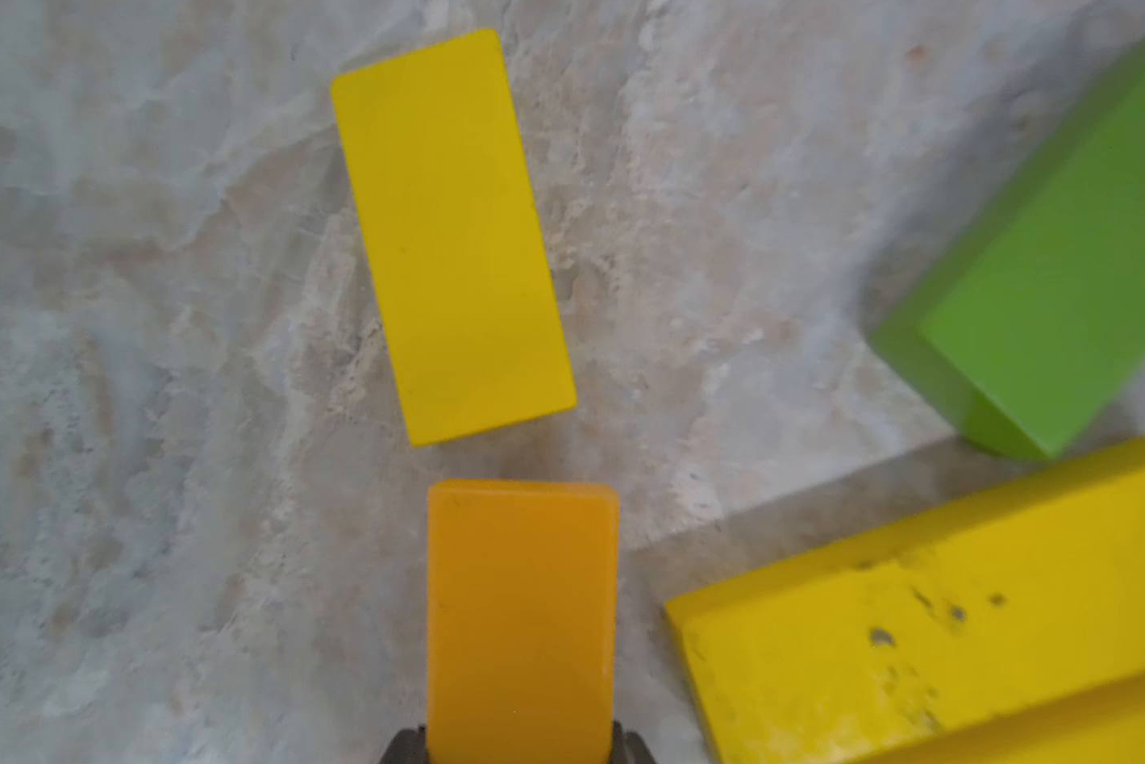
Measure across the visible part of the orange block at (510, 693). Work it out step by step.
Physical span ≈ 2.7 cm
Edge pixels: (428, 693), (611, 695)
Apparent span = sqrt((611 - 428)^2 + (695 - 693)^2) = 183 px
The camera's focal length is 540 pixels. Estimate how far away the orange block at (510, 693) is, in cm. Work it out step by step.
Depth = focal length * physical span / apparent span = 540 * 2.7 / 183 = 8.0 cm
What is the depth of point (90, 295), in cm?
10.9
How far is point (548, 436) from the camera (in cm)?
10.4
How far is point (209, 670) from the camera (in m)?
0.111
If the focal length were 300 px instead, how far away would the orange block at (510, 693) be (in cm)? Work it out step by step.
Depth = focal length * physical span / apparent span = 300 * 2.7 / 183 = 4.4 cm
